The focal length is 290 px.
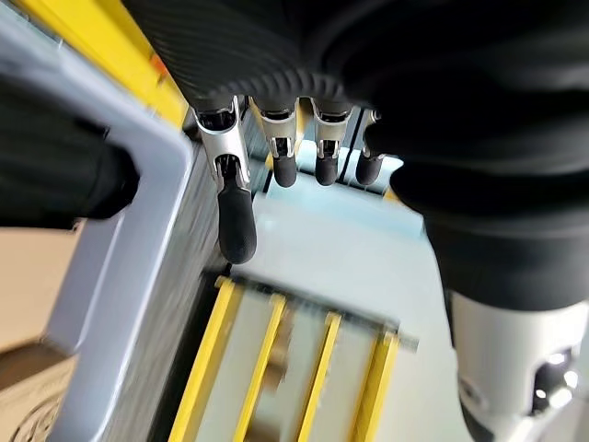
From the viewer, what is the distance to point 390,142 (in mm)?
64

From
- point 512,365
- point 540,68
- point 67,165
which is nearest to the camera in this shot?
point 540,68

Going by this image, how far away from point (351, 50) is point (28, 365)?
53.4 cm

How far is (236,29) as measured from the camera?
0.064 metres

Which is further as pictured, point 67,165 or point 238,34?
point 67,165

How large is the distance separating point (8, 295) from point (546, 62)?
0.506 m

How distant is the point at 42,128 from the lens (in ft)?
0.969

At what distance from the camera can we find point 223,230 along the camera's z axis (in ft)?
0.412

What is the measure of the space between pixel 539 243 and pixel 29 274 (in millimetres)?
501

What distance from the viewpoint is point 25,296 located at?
0.369m

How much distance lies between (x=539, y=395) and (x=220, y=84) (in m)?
0.112

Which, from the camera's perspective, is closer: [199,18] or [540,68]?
[540,68]

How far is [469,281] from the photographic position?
2.45 inches

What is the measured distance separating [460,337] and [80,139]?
1.400 ft

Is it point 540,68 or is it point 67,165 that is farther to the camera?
point 67,165

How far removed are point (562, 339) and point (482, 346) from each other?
14 mm

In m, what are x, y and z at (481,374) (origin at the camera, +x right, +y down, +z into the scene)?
(0.042, 0.032, 0.068)

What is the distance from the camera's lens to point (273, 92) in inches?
3.22

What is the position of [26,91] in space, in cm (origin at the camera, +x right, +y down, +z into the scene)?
(-26.0, -13.8, 26.8)

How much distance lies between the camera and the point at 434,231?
0.066 metres

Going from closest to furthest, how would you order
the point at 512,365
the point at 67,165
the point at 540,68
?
the point at 540,68 → the point at 512,365 → the point at 67,165

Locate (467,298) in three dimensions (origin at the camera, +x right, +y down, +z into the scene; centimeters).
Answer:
(3.7, 1.4, 6.5)

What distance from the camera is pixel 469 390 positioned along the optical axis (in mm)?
73
